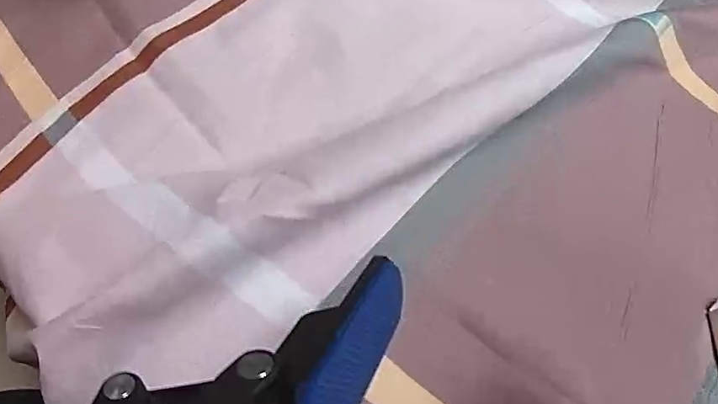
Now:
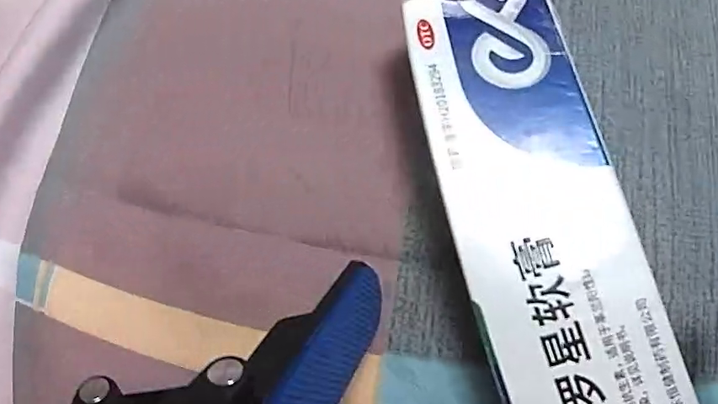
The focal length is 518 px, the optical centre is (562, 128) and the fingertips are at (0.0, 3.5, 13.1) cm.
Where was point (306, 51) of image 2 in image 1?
[643, 292]
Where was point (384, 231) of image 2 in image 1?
out of view
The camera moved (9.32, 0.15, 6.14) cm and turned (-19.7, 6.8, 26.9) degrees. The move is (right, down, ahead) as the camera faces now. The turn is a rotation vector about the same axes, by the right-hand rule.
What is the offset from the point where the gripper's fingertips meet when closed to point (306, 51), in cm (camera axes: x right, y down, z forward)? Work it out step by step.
Same point in image 1: (643, 292)
Lens distortion: too large to triangulate
Depth ≈ 13.9 cm
Right of the camera ≈ -7.6 cm
Down from the camera ≈ -2.3 cm
From the fingertips = (right, down, depth) - fingertips = (-7.6, -2.3, 13.9) - (0.0, 3.5, 13.1) = (-7.6, -5.8, 0.8) cm
Between the fingers? no
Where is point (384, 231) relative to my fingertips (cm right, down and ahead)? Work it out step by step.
Same point in image 1: out of view, so can't triangulate
Depth ≈ 12.4 cm
Right of the camera ≈ -4.5 cm
Down from the camera ≈ 2.6 cm
From the fingertips = (right, down, depth) - fingertips = (-4.5, 2.6, 12.4) - (0.0, 3.5, 13.1) = (-4.5, -0.9, -0.7) cm
Between the fingers? maybe
